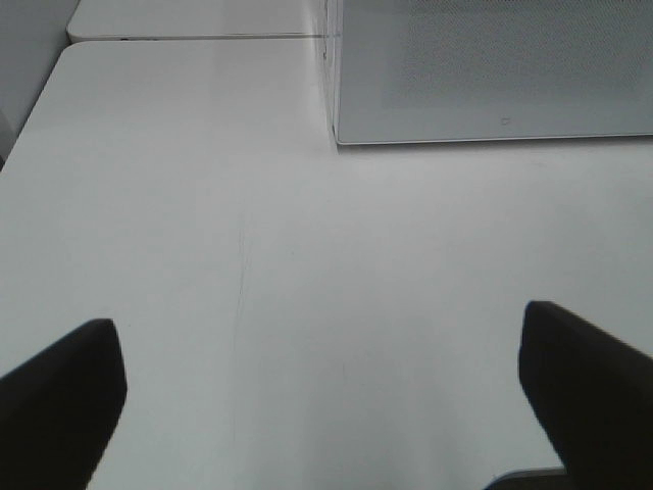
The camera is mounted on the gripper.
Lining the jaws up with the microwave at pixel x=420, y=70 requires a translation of 0.093 metres to the right and 0.038 metres up.
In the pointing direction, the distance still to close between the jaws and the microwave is 0.376 metres.
